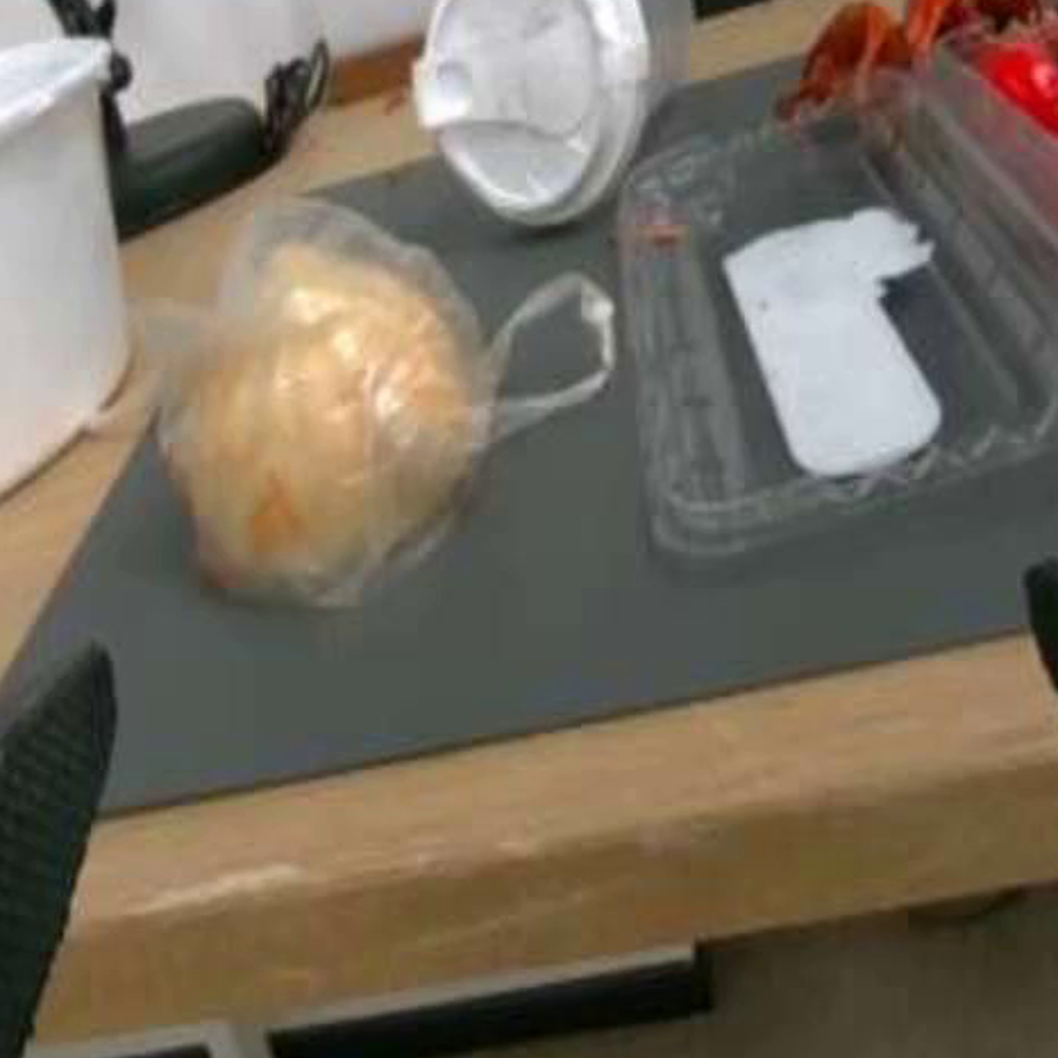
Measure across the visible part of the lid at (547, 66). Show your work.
Actual size ≈ 8.6 cm
Opposite edges: (430, 27), (646, 99)
Size in the image = √((646 - 430)² + (99 - 27)²) = 228 px
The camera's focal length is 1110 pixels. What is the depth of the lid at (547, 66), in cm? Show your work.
Depth = focal length × actual size / size in the image = 1110 × 8.6 / 228 = 41.9 cm
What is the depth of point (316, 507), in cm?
27.1
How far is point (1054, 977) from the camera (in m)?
1.092
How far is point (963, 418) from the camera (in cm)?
25.4
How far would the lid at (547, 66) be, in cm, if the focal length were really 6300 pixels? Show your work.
Depth = focal length × actual size / size in the image = 6300 × 8.6 / 228 = 237.6 cm
